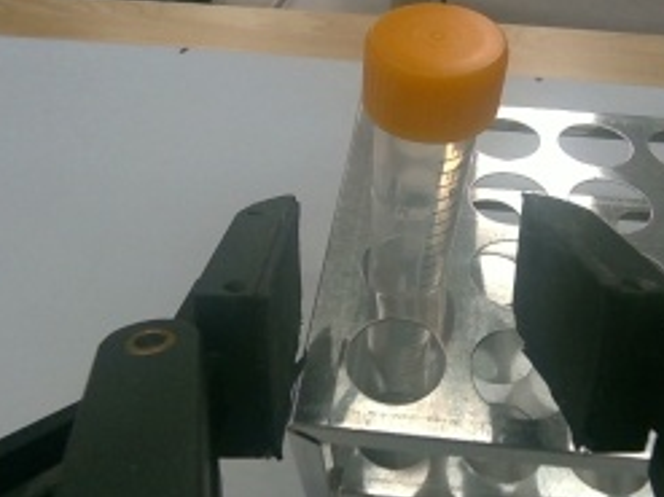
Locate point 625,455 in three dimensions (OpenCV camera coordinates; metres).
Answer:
(0.042, 0.030, 0.081)

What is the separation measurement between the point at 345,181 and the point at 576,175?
0.057 meters

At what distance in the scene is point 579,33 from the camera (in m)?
0.381

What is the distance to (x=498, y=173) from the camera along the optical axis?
0.143 meters

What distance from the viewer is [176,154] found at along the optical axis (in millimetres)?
277

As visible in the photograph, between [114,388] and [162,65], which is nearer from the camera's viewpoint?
[114,388]

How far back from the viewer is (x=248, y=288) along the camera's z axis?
0.079m

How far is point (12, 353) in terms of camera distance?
20.6 centimetres

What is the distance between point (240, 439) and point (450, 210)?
5.1 cm

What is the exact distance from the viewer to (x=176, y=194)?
25.7 cm

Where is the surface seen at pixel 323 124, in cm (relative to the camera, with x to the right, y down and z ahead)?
(-0.4, -6.0, 28.6)

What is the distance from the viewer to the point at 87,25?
1.369 ft

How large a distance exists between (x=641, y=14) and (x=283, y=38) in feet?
5.972

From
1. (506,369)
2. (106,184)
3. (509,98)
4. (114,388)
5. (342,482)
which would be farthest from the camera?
(509,98)

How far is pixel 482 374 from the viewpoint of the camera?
0.346 feet

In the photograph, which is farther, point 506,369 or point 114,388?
point 506,369

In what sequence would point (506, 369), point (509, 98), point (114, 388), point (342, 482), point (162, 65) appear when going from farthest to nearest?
point (162, 65) > point (509, 98) > point (342, 482) > point (506, 369) > point (114, 388)

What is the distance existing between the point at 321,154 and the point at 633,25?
1855 millimetres

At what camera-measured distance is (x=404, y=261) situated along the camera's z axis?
0.110 meters

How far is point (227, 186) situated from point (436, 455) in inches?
7.07

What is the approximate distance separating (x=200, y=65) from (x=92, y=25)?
0.138 metres

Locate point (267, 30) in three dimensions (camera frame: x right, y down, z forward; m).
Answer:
(-0.043, -0.148, 0.401)

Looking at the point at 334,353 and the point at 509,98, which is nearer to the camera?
the point at 334,353
